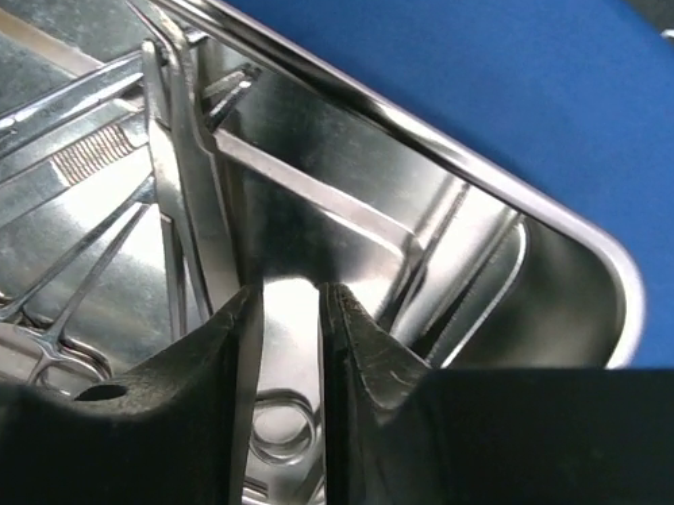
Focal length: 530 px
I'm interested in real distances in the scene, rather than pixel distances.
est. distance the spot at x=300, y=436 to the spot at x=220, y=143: 10 centimeters
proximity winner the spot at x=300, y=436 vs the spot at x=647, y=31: the spot at x=647, y=31
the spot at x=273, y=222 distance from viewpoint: 15 centimeters
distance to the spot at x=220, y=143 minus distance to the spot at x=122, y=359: -3 centimeters
